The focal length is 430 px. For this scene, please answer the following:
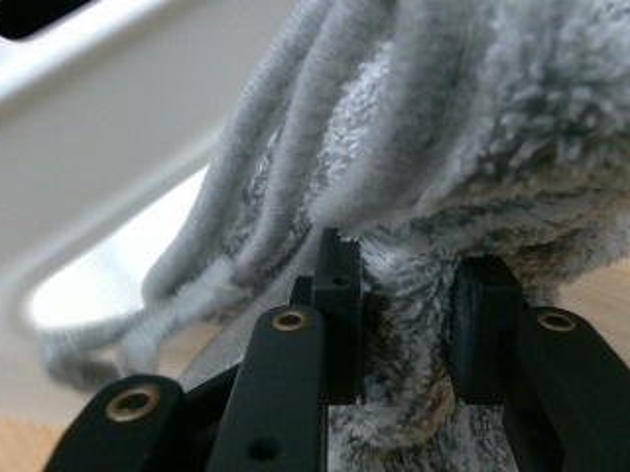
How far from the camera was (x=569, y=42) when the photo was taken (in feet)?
0.19

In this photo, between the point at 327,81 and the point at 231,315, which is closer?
the point at 327,81

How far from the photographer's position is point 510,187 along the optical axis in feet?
0.21

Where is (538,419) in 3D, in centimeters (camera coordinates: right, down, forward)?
(3.3, 2.8, 6.1)

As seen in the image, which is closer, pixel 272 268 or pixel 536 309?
pixel 536 309

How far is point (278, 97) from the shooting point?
3.46 inches

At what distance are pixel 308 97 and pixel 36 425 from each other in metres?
0.24

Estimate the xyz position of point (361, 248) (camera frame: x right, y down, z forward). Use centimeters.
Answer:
(0.9, 0.3, 8.5)

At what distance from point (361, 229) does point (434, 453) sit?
0.05 metres

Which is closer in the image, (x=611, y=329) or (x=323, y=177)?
(x=323, y=177)

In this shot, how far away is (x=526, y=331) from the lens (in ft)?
0.21

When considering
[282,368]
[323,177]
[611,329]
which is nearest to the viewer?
[282,368]

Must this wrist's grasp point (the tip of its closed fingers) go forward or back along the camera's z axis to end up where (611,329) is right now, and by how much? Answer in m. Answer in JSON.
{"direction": "forward", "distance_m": 0.048}

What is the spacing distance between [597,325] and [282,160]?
0.15m

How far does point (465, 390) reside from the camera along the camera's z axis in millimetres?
74

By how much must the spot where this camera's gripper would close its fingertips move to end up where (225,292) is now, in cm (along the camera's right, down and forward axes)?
(-4.2, 0.8, 0.0)

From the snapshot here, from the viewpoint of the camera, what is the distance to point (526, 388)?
6.2 centimetres

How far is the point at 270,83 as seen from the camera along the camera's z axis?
3.42 inches

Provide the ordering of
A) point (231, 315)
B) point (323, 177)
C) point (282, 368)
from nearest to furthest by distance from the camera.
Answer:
point (282, 368) < point (323, 177) < point (231, 315)

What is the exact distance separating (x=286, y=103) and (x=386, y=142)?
2.9 centimetres

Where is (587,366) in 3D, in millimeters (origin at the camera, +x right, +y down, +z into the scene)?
(38, 19, 57)

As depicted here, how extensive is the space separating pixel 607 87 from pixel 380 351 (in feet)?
0.19

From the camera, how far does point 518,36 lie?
0.189ft

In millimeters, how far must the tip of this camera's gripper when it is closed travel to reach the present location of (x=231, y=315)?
45

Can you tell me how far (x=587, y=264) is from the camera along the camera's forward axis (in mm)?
83

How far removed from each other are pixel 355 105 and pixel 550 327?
51mm

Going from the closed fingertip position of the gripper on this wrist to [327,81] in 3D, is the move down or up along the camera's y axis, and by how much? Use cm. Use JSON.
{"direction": "up", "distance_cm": 3.4}
